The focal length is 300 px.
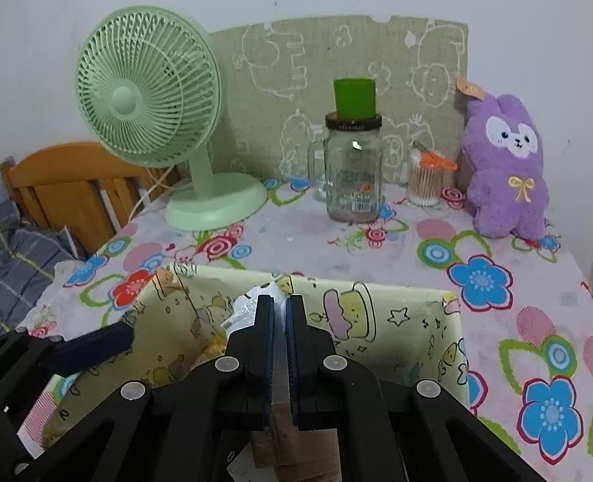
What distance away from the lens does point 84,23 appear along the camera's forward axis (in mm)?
409

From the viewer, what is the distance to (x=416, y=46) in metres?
0.36

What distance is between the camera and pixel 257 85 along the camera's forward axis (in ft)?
1.50

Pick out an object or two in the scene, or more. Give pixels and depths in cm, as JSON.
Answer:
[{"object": "purple plush rabbit", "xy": [505, 168], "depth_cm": 31.5}]

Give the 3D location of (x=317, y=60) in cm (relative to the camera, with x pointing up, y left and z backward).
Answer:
(28.5, -3.7, -41.1)

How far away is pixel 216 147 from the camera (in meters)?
0.54

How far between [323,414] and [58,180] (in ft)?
3.17

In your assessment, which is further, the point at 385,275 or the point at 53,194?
the point at 53,194

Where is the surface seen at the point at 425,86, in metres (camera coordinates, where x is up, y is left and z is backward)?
(0.237, -0.206, -0.391)

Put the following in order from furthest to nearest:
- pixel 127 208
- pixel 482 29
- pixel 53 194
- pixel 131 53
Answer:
pixel 53 194 → pixel 127 208 → pixel 482 29 → pixel 131 53

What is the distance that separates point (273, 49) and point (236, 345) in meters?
0.47

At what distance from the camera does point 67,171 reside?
0.64 m

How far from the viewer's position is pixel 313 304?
182 millimetres

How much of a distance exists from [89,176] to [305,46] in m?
0.62

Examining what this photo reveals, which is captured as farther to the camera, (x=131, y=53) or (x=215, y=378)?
(x=131, y=53)

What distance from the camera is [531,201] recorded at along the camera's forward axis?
30.5cm

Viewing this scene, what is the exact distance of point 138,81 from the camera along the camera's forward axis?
25.7 cm

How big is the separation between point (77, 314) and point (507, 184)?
22.42 inches
